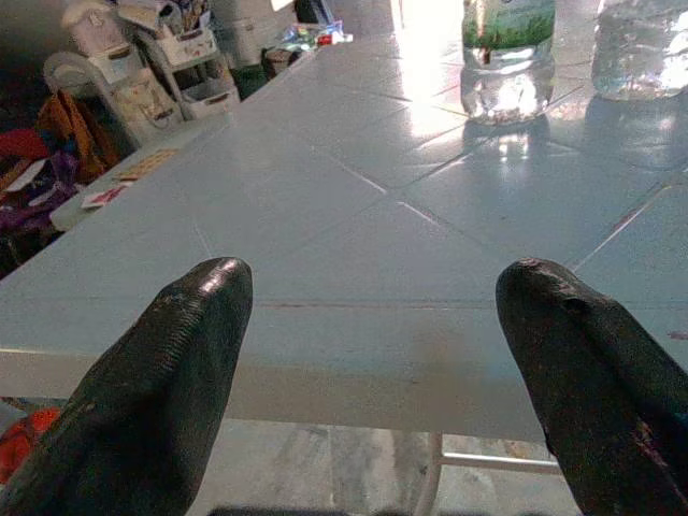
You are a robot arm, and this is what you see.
hey which is further back, point column 23, row 357 or point column 389, row 464 Point column 389, row 464, I'd say.
Give the depth of point column 303, row 147 relative to the camera. It's 14 inches away.
Find the depth of point column 601, row 491. Roughly 3 inches.
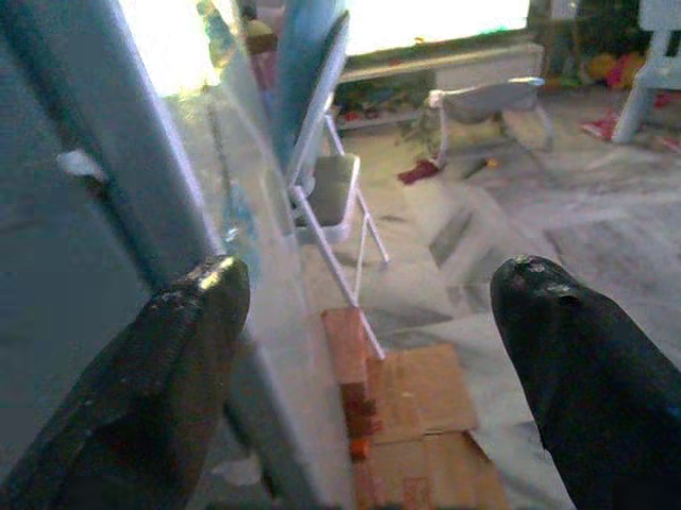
hey which is further back, point column 464, row 351 or point column 59, row 41 Point column 464, row 351, I'd say.
Give the depth of point column 413, row 370 relative to the camera. It's 41 inches away.
Find the depth of point column 77, row 197. Roughly 8 inches.
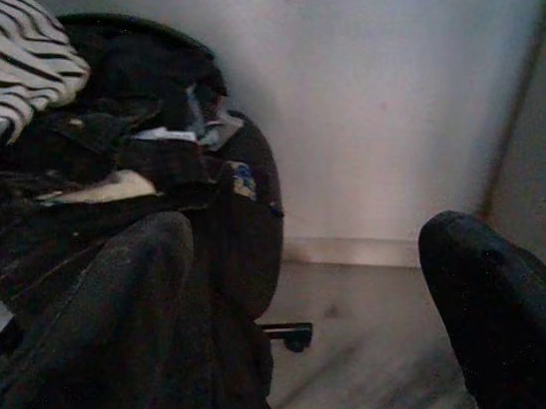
hey which is further back, point column 137, row 303 or point column 49, row 91 Point column 49, row 91, I'd say.
Give the depth of point column 496, row 43 relative to the camera. It's 27 inches away.
Find the depth of point column 293, row 373. Roughly 33 inches.
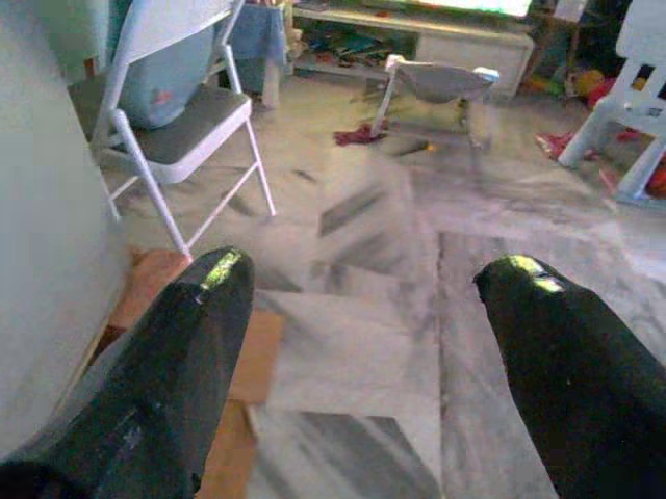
hey which is further back, point column 400, row 287 or point column 631, row 177 Point column 631, row 177, I'd say.
Give the depth of point column 176, row 262 relative to the camera. It's 35 inches away.
Find the depth of point column 329, row 323. Roughly 41 inches.
